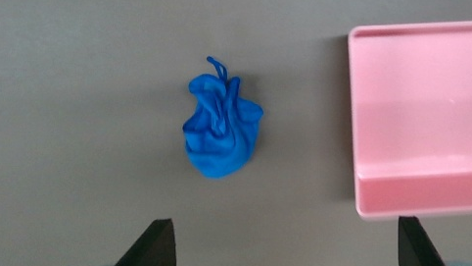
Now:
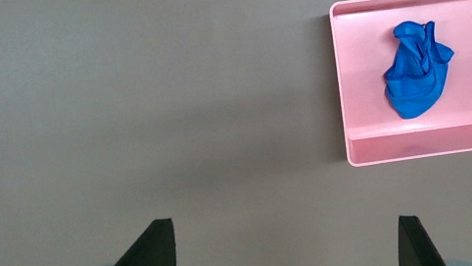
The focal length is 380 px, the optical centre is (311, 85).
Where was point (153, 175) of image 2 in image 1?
[133, 199]
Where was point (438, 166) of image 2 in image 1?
[454, 213]
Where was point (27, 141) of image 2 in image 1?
out of view
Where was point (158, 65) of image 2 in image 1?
[146, 77]
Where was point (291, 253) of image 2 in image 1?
out of view
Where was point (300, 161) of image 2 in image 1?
[299, 197]
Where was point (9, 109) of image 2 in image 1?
out of view
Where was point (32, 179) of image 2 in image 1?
out of view
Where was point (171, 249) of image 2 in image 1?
on the gripper
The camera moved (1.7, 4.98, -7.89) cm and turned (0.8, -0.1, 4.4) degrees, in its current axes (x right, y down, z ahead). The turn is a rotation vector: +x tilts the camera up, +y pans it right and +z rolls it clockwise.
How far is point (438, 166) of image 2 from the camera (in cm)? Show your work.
In image 1: (454, 213)
Lens distortion: small
Corrected for the turn = (454, 213) rotated by (-0.8, 0.1, -4.4) degrees = (465, 208)
Disparity in y = 208 - 166 = 42 px
Pixels from centre = 208 - 85 = 123 px
Depth = (focal length · move down - pixels from centre · move ahead) / disparity = (380 · 4.98 - 123 · (-7.89)) / 42 = (1892.4 - (-970.47)) / 42 = 2862.87 / 42 = 68.2 cm
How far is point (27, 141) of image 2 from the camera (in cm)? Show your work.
In image 1: out of view, so can't triangulate
Depth by eye ≈ 65.5 cm
